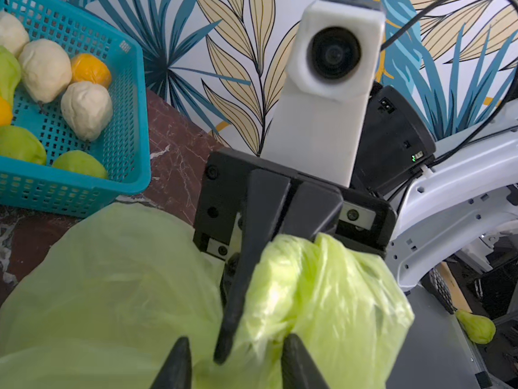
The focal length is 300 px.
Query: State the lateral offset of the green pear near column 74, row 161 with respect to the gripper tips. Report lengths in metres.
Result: Should be 0.19 metres to the left.
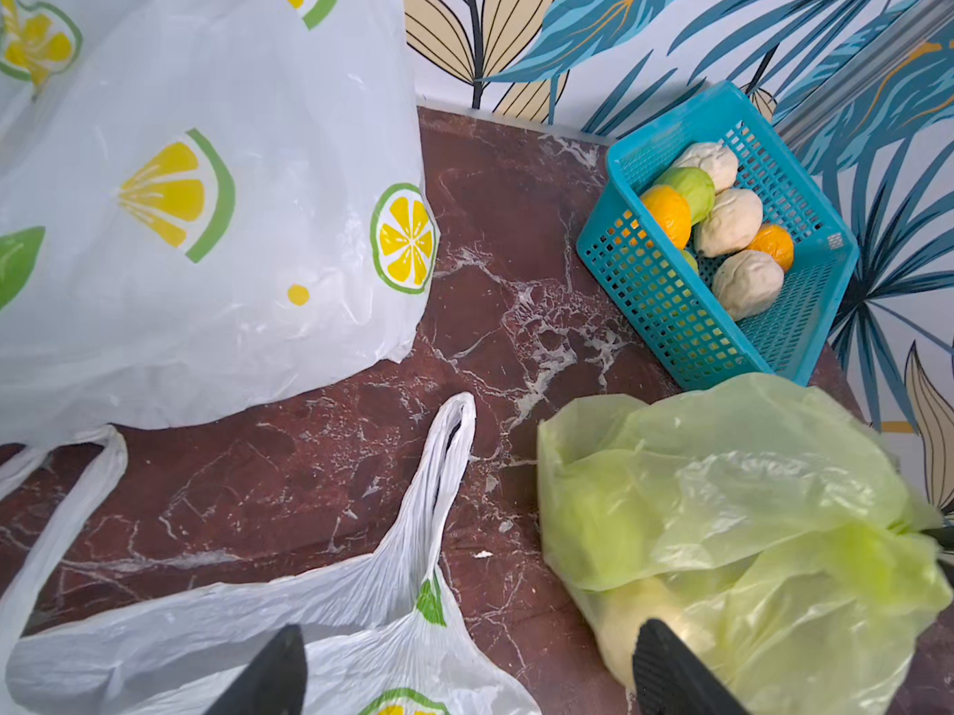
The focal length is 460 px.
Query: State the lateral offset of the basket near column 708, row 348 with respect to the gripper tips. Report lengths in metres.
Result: Should be 0.22 metres to the right.
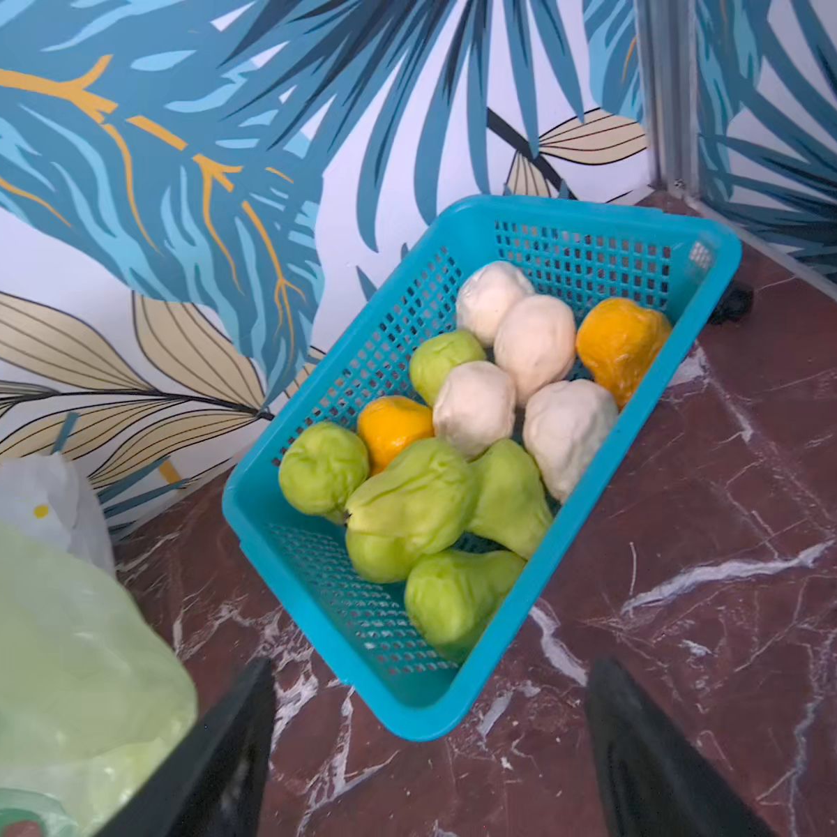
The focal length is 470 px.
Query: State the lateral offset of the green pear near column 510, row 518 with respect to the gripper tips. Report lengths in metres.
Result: Should be 0.06 metres to the right.
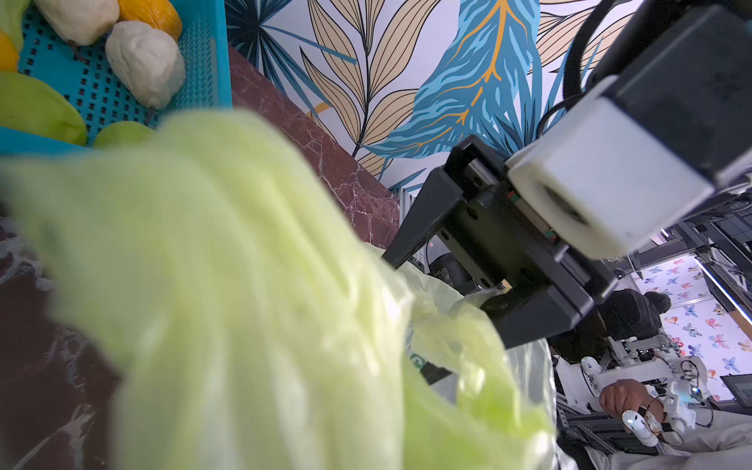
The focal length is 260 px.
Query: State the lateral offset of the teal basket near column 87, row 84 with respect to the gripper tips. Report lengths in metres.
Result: Should be 0.32 metres to the left.
